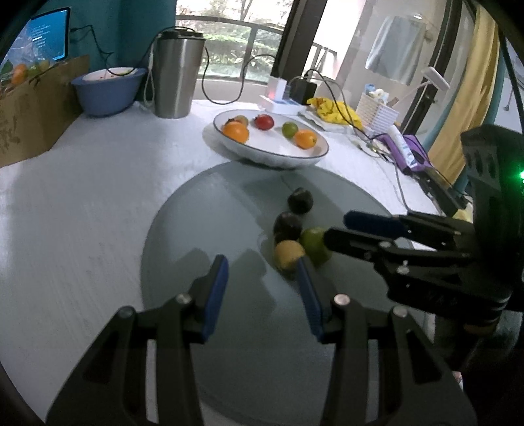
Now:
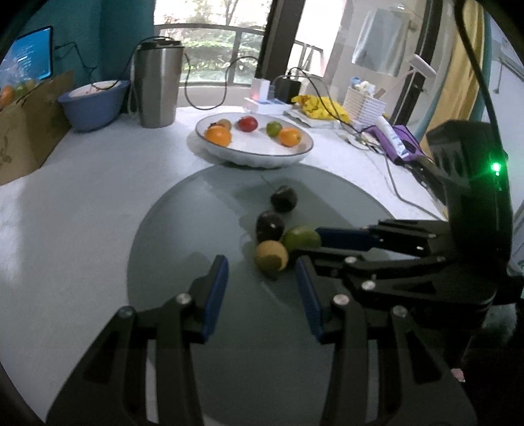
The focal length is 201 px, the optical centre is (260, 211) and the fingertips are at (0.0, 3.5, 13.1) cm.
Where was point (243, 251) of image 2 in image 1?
[261, 250]
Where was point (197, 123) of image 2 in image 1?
[215, 117]
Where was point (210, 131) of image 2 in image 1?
[228, 127]
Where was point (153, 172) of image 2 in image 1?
[168, 164]
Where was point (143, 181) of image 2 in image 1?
[158, 172]
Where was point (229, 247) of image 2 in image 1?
[246, 246]
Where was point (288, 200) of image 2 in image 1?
[305, 202]
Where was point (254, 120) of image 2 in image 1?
[270, 119]
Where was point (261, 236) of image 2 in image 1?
[280, 235]
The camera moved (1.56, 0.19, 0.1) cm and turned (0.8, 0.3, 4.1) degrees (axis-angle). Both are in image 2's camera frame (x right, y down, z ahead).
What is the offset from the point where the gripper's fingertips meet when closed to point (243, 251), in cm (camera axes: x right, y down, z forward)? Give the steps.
Same point in image 1: (261, 250)
Lens distortion: small
With the camera's turn undone = (261, 250) rotated by (-0.8, -0.3, -4.1) degrees = (263, 253)
Parallax in x = 263 - 243 = 20 px
Pixels from centre = 263 - 260 = 3 px
Depth = (focal length * move right - pixels from centre * move ahead) / parallax = (201 * 1.56 - 3 * 0.1) / 20 = (313.56 - 0.3) / 20 = 313.26 / 20 = 15.7 cm
Right of the camera = (x - centre x) * depth / focal length = (243 - 260) * 15.7 / 201 = -1.3 cm
Down from the camera = (y - centre y) * depth / focal length = (251 - 211) * 15.7 / 201 = 3.1 cm
From the fingertips = (right, down, depth) - fingertips = (-1.3, 3.1, 15.7) - (0.0, 3.5, 13.1) = (-1.3, -0.4, 2.6) cm
Between the fingers? no
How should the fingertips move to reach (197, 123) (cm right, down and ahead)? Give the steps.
Same point in image 1: (215, 117)
Lens distortion: too large to triangulate
Depth by eye ~ 26.7 cm
Right of the camera ~ -9.3 cm
Down from the camera ~ -13.0 cm
From the fingertips = (right, down, depth) - fingertips = (-9.3, -13.0, 26.7) - (0.0, 3.5, 13.1) = (-9.3, -16.5, 13.6) cm
Between the fingers? no
